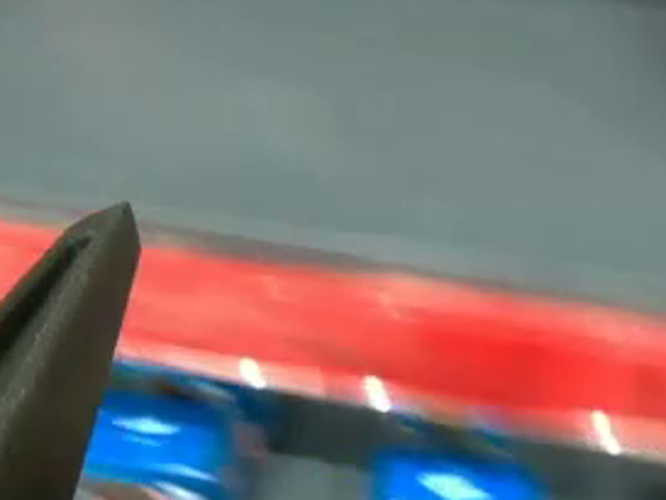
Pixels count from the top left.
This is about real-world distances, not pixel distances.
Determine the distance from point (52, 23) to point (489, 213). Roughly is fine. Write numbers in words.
One hundred eighty-nine millimetres
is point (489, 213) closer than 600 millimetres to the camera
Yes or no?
Yes
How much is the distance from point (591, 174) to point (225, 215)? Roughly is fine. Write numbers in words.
One hundred twenty-five millimetres
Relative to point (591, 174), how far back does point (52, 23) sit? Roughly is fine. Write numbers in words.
Fifty-two millimetres
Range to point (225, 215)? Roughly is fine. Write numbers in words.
Two hundred sixty-one millimetres
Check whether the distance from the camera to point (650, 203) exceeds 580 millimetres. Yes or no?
No
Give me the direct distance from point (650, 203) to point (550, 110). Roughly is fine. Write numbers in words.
Fifty-two millimetres
